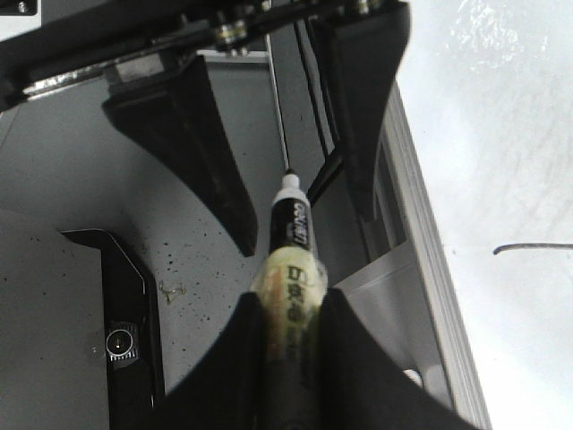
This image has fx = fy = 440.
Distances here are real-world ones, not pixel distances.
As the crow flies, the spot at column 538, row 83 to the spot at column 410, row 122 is 8.5cm.
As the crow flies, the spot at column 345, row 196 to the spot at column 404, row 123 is 24.1cm.
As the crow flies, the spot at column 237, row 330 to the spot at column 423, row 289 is 23.2cm.
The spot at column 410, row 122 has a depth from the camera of 33.0cm.
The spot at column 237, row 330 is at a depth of 9.1cm.
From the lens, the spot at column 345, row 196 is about 56.7cm away.
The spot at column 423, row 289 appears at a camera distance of 29.8cm.
